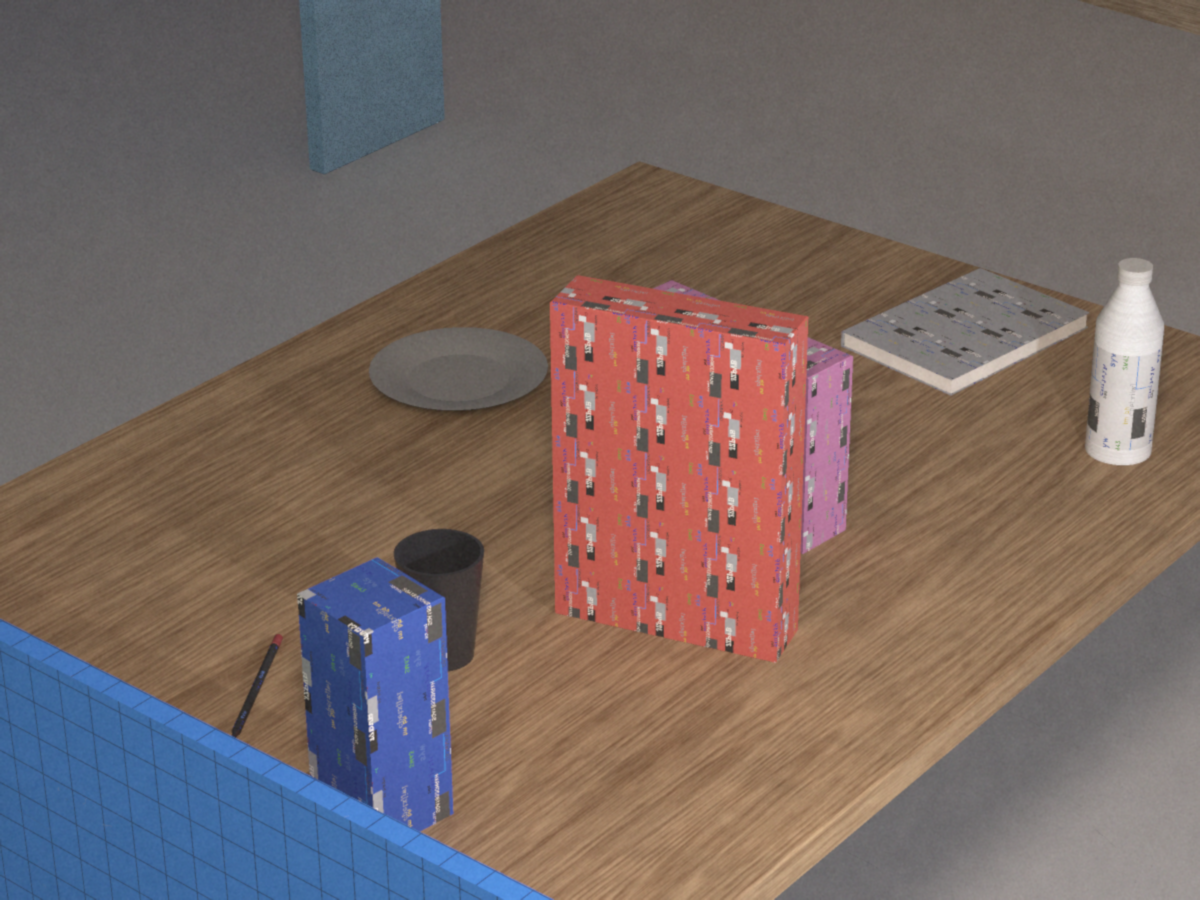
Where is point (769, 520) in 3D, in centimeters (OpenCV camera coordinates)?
(13.2, 5.5, 218.0)

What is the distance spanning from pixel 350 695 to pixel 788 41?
353.6cm

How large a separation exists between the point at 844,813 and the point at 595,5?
11.927 ft

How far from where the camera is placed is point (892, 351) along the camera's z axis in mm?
2680

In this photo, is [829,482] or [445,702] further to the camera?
[829,482]

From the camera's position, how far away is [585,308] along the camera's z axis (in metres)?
2.158

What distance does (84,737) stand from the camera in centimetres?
206.8

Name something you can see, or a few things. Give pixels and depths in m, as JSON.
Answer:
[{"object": "pen", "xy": [256, 685], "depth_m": 2.206}, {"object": "cup", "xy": [451, 578], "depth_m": 2.181}]

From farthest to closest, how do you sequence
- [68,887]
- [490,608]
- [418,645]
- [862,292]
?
[862,292] → [490,608] → [68,887] → [418,645]

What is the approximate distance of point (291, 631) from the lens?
228.7 cm

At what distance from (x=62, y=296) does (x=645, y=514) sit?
2356mm

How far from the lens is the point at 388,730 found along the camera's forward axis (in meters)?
1.985

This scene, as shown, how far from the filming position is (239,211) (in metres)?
4.668

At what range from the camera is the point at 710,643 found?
7.409 feet

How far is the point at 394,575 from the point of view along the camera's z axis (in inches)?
78.78

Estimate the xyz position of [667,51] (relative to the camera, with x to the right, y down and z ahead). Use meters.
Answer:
(0.128, -0.756, 5.295)

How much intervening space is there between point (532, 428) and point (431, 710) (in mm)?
615

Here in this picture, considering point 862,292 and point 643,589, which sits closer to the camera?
point 643,589
